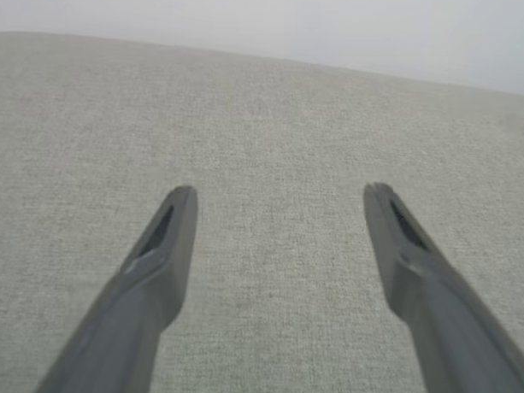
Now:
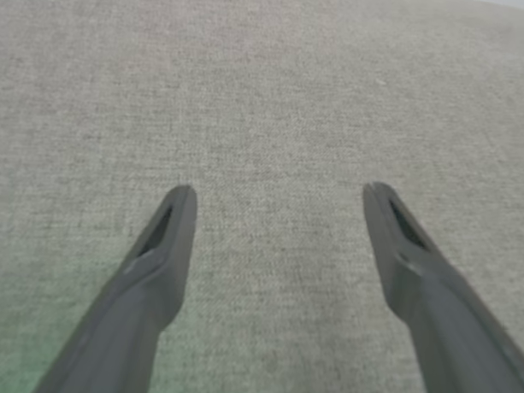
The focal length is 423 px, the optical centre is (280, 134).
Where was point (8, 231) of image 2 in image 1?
[254, 219]
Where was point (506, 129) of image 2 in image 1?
[503, 182]
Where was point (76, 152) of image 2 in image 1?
[272, 186]
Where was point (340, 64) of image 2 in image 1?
[399, 142]
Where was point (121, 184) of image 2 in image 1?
[297, 202]
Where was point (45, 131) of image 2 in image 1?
[255, 176]
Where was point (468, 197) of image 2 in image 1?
[476, 217]
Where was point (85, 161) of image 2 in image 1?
[278, 191]
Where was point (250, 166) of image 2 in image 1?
[356, 196]
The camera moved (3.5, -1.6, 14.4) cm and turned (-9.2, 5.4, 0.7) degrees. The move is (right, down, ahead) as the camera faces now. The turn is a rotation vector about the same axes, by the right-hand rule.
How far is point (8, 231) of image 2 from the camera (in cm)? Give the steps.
Match in image 1: (254, 219)
Lens distortion: small
Corrected for the turn = (254, 219) rotated by (9.2, -5.4, -0.7) degrees = (215, 151)
Parallax in x = 215 − 8 = 207 px
Pixels from centre = 215 − 280 = -65 px
Depth = (focal length × move right − pixels from centre × move ahead) ÷ parallax = (423 × 3.5 − (-65) × 14.4) ÷ 207 = (1480.5 − (-936)) ÷ 207 = 2416.5 ÷ 207 = 11.7 cm
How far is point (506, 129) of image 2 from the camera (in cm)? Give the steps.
Match in image 1: (503, 182)
Lens distortion: small
Corrected for the turn = (503, 182) rotated by (9.2, -5.4, -0.7) degrees = (454, 111)
Parallax in x = 454 − 506 = -52 px
Pixels from centre = 454 − 280 = 174 px
Depth = (focal length × move right − pixels from centre × move ahead) ÷ parallax = (423 × 3.5 − 174 × 14.4) ÷ (-52) = (1480.5 − 2505.6) ÷ (-52) = -1025.1 ÷ (-52) = 19.7 cm
